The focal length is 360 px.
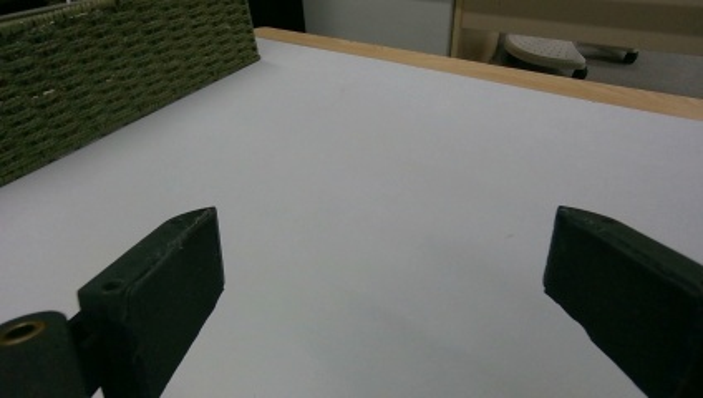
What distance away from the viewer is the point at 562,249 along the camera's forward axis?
8.8 cm

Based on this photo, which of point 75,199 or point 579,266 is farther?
point 75,199

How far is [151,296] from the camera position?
6.6 cm

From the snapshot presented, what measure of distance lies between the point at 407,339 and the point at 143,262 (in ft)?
0.514

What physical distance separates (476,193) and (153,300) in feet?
0.811

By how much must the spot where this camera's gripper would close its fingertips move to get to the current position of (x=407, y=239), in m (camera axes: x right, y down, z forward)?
(0.029, 0.021, 0.133)

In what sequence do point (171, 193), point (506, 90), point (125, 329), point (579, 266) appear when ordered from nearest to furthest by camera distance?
point (125, 329), point (579, 266), point (171, 193), point (506, 90)

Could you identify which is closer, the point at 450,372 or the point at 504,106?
the point at 450,372

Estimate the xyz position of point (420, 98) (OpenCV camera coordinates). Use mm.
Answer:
(76, -109, 394)

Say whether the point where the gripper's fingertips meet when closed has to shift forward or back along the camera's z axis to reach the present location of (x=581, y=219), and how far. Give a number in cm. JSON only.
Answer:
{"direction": "back", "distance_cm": 2.9}

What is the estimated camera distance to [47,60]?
32.8cm

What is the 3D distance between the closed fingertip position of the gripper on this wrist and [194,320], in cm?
5.8

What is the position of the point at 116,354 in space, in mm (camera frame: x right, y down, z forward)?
(-41, 27, 62)

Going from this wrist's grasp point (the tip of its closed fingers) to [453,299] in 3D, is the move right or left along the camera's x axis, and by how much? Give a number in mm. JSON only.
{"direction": "right", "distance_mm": 51}

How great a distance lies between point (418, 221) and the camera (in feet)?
0.842

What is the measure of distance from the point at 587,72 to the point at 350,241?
6.201 ft

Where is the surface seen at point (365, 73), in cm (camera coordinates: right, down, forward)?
(1.9, -15.8, 45.6)

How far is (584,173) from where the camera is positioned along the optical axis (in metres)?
0.281

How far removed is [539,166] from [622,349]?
0.245 meters

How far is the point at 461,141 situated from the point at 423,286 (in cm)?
16.2

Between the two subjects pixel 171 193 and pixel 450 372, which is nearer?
pixel 450 372

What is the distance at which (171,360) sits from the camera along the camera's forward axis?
7.3 centimetres

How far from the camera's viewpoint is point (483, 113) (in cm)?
35.9

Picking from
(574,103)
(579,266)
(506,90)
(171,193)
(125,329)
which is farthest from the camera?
(506,90)

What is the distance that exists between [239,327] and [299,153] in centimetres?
17.3

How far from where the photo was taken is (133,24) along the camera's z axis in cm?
37.4

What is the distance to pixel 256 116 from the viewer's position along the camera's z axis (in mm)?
393
